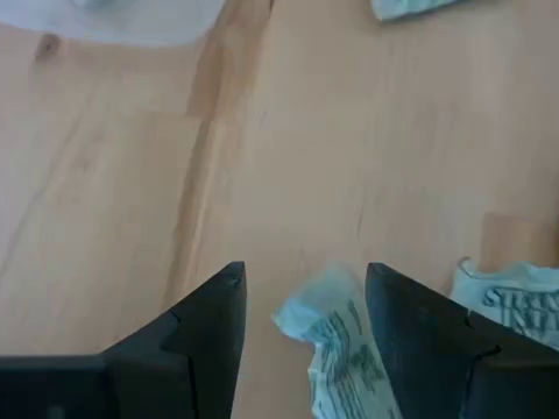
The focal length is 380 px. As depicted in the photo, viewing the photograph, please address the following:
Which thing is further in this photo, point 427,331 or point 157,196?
point 157,196

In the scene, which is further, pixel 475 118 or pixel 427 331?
pixel 475 118

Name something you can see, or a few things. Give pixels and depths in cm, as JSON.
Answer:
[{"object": "crumpled sachet", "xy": [334, 338], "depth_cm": 11.4}]

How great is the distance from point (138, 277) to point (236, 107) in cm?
6.9

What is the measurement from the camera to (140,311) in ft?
0.40

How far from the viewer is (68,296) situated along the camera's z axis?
122mm

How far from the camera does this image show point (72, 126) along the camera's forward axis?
0.447 ft

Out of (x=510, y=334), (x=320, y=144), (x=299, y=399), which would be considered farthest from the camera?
(x=320, y=144)

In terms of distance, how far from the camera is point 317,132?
0.445ft

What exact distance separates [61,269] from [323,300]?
0.09 metres

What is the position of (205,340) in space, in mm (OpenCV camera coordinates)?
(-13, 22, 64)

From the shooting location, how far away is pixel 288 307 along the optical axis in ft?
0.39

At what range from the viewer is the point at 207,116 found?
137mm

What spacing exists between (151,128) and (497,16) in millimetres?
139

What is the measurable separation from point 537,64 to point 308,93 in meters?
0.09

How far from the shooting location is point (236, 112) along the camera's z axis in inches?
5.42

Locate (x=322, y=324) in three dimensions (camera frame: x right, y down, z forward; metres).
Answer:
(0.013, 0.035, 0.115)

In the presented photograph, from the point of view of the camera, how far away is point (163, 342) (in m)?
0.06
